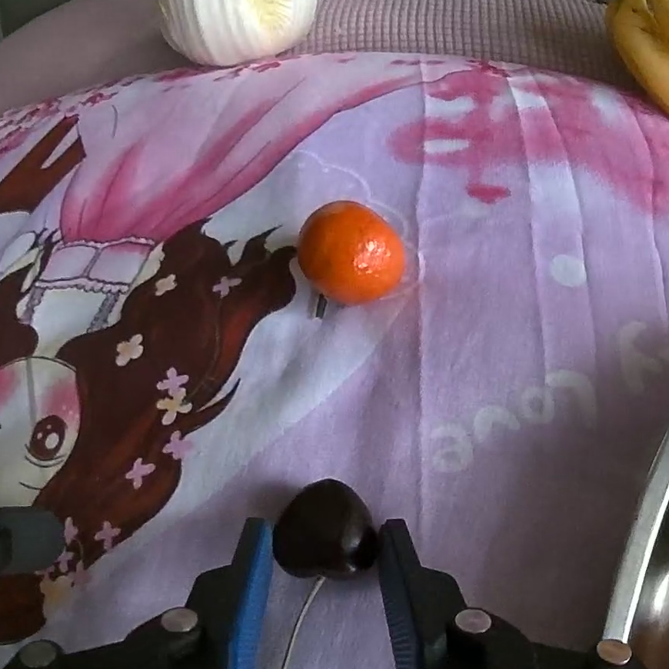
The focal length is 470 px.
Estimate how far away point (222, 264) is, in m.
0.180
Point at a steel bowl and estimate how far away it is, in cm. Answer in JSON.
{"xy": [667, 620], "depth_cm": 9.9}
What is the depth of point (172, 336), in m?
0.171
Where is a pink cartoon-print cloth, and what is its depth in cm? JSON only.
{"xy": [86, 318], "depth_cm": 18.3}
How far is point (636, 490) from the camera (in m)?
0.117
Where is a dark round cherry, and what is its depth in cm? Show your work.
Position in the image: (325, 533)
Opposite edges: (326, 479), (326, 577)
Apparent span = 577 - 479 = 98 px
True span ≈ 2.5 cm
Distance from the camera = focal length × true span / apparent span = 470 × 2.5 / 98 = 12.0 cm
